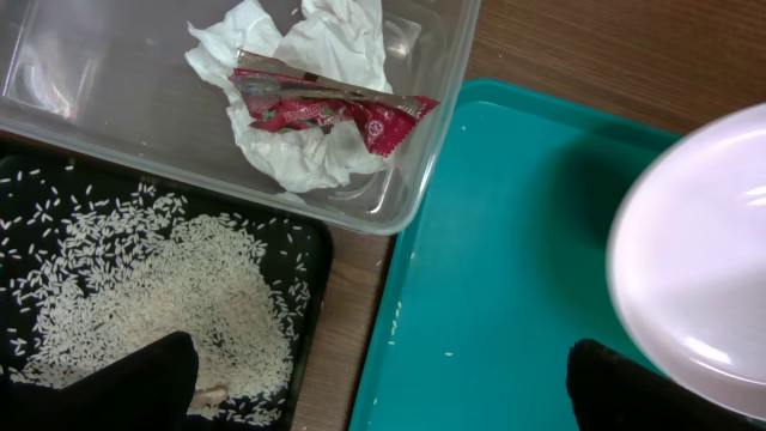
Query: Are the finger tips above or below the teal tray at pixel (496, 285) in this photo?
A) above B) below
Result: B) below
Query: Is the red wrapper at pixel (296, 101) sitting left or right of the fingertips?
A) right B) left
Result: B) left
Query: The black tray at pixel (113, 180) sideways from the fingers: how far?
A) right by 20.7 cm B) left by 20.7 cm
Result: B) left by 20.7 cm
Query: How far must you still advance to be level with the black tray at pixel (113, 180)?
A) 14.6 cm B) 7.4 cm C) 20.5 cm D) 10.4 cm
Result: C) 20.5 cm
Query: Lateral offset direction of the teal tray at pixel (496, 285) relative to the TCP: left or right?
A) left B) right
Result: B) right
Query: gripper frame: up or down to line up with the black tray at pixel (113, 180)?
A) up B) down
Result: B) down
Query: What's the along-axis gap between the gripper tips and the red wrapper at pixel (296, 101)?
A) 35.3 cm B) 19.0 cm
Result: B) 19.0 cm
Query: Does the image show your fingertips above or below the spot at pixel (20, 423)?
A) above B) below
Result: A) above
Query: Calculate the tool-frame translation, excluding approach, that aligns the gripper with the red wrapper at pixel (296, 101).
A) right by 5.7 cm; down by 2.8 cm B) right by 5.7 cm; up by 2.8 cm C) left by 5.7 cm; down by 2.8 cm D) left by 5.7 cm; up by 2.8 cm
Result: D) left by 5.7 cm; up by 2.8 cm
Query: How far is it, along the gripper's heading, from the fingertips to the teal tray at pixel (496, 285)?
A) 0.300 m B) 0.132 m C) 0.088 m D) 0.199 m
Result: D) 0.199 m
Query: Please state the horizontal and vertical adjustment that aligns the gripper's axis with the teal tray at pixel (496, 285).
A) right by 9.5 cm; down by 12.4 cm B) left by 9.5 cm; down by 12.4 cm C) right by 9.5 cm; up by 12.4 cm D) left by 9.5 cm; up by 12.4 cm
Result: A) right by 9.5 cm; down by 12.4 cm
